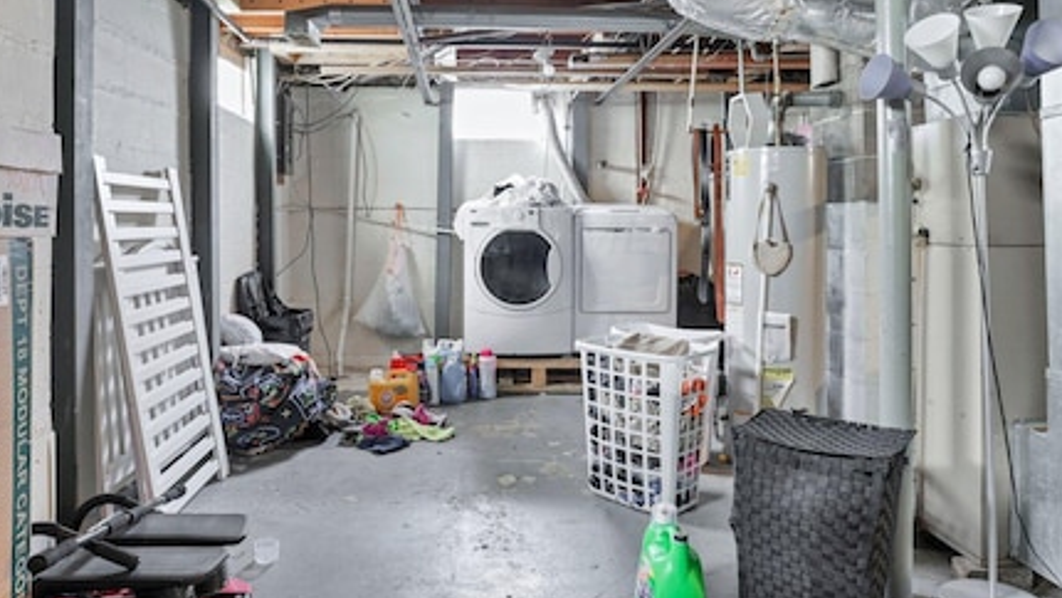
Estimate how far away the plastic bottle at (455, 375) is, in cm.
434.0
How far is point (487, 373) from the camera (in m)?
4.477
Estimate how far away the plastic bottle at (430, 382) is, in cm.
432.8
